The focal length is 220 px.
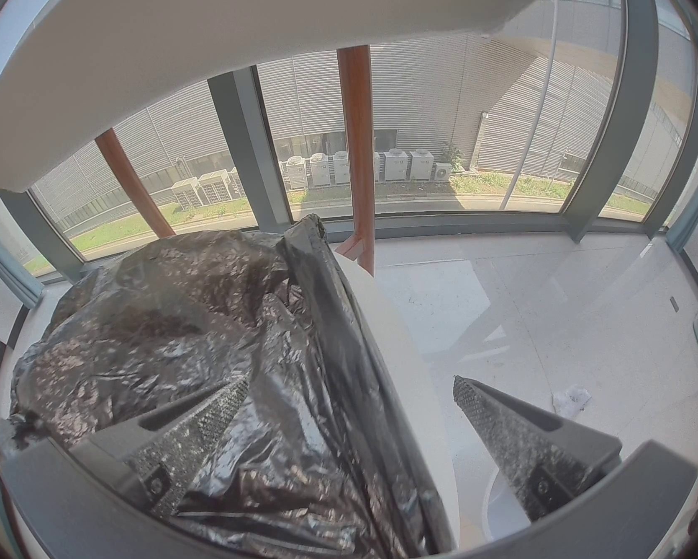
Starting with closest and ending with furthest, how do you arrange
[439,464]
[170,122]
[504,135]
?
1. [439,464]
2. [170,122]
3. [504,135]

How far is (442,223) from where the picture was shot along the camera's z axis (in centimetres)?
83.0

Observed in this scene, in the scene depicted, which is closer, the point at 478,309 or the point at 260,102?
the point at 260,102

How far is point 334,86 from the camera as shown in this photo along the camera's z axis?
48.1cm

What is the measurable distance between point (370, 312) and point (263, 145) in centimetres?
60.2

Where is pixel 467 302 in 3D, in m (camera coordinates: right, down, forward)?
(0.399, 0.078, 0.673)

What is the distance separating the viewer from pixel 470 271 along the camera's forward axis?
752 mm

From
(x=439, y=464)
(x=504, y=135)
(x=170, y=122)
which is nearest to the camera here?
(x=439, y=464)

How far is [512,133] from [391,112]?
0.485m

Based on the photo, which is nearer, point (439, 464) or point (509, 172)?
point (439, 464)

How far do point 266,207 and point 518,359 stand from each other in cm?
89.6

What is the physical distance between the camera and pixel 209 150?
0.555m

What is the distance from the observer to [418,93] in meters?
0.503

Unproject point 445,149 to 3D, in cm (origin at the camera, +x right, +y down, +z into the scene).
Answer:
(34.1, -45.2, 64.8)

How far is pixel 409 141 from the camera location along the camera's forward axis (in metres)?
0.625

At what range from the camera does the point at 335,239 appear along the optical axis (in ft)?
2.732

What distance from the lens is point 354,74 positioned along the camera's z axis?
0.134 metres

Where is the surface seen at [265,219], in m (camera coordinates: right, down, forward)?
(-0.264, -0.187, 0.639)

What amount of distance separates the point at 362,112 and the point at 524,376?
0.754 metres

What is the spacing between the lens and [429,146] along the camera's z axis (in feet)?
2.095

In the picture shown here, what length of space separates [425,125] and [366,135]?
0.585m

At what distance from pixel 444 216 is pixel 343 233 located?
438 millimetres
